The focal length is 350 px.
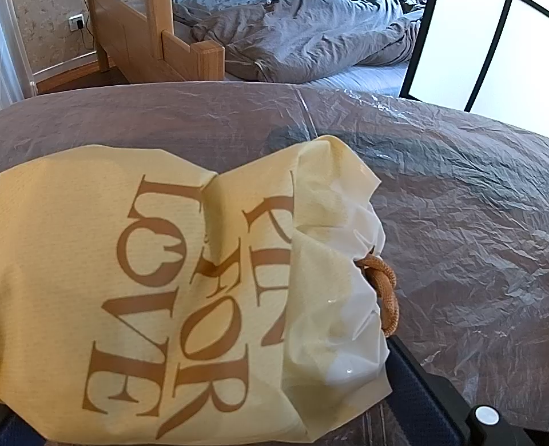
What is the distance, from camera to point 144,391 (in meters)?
0.061

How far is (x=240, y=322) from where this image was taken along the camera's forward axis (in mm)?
68

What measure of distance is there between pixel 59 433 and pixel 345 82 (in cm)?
124.9

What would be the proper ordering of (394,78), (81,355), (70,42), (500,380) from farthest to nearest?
(70,42) > (394,78) > (500,380) > (81,355)

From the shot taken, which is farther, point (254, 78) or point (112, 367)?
point (254, 78)

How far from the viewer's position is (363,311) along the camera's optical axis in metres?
0.082

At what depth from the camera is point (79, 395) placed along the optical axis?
5.6 cm

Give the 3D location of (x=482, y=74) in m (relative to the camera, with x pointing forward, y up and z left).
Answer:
(0.949, 0.500, -0.710)

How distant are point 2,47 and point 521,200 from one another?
142.9cm

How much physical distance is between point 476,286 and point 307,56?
1117mm

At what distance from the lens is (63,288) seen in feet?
0.202

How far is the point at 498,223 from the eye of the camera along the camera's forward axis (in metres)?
0.169

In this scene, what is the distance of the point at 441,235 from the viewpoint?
0.156 meters

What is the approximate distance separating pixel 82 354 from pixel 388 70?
1.482m

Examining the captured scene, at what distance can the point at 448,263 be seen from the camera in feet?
0.481

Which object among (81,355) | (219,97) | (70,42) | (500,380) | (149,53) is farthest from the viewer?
(70,42)

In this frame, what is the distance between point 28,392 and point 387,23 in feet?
6.180

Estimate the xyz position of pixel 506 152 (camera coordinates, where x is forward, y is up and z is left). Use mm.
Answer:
(218, 54, -176)

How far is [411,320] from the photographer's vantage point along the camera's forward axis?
0.415ft

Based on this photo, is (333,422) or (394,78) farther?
(394,78)

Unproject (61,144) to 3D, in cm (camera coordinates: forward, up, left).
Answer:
(16.9, 4.7, 11.9)

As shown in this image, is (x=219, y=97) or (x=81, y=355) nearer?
(x=81, y=355)

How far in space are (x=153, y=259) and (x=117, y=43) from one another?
168.6 centimetres
